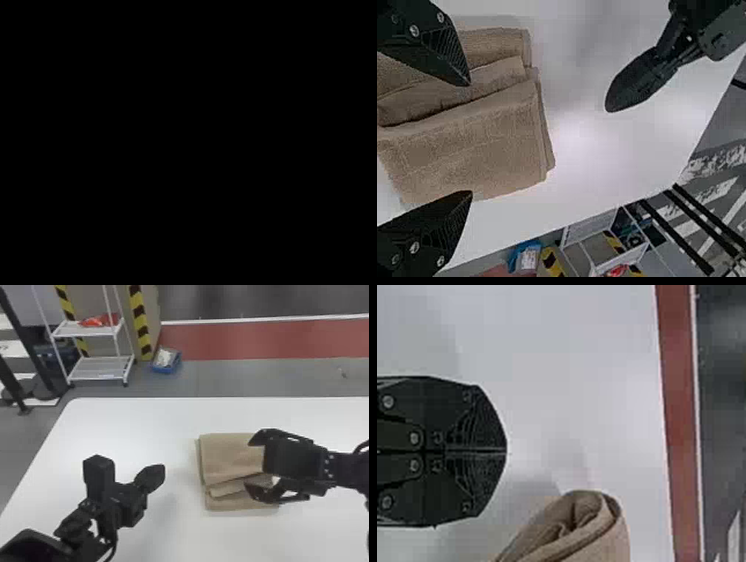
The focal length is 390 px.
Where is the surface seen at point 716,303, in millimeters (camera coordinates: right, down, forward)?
(1373, -1067, 3310)

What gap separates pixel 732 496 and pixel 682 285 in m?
2.770

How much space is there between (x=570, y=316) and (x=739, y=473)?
481.9cm

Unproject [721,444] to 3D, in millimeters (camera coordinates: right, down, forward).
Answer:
(1658, 216, 3781)

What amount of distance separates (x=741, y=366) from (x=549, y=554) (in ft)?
15.147

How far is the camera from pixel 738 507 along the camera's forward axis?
15.193ft

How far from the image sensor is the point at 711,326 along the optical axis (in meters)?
3.225

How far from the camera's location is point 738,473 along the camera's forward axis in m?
4.501

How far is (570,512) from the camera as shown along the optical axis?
307 mm

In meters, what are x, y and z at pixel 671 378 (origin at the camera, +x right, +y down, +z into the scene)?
(0.756, -0.307, 2.579)

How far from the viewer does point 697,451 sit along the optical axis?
10.300 feet

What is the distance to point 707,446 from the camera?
3.391 metres

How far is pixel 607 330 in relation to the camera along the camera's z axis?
401 mm

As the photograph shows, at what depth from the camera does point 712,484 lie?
3.625m

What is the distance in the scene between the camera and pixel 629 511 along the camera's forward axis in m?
0.463
